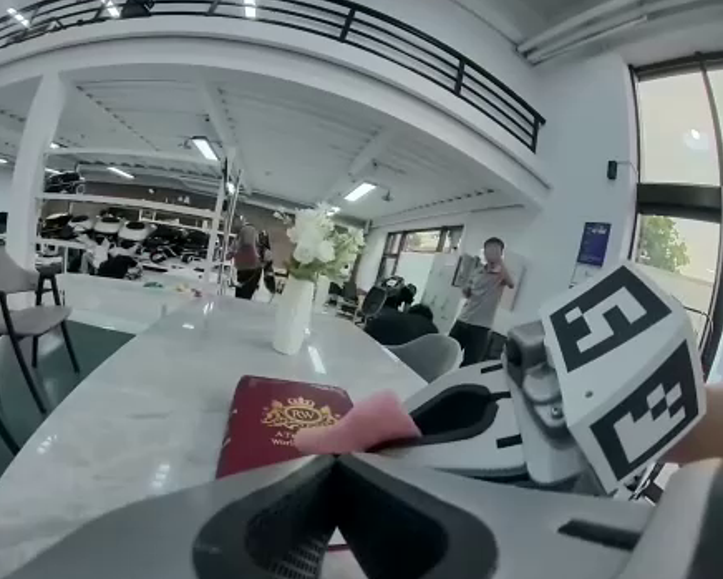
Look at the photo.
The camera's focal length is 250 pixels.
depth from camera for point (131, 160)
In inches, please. 75.2 inches
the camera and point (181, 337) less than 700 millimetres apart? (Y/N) Y
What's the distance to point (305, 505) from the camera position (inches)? 2.6 inches
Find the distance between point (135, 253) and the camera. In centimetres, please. 162.0 centimetres
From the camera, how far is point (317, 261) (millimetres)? 473 millimetres
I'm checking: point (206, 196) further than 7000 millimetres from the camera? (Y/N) N
